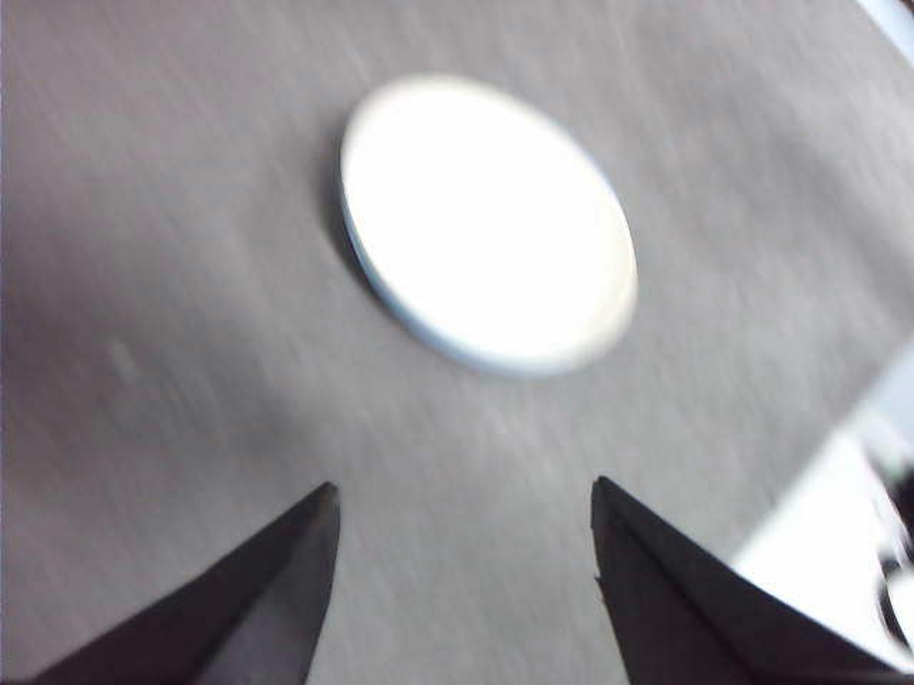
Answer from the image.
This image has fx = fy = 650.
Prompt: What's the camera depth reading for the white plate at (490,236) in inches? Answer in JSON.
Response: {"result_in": 16.8}

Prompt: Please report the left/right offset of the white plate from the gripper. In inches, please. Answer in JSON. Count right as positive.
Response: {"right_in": 0.5}

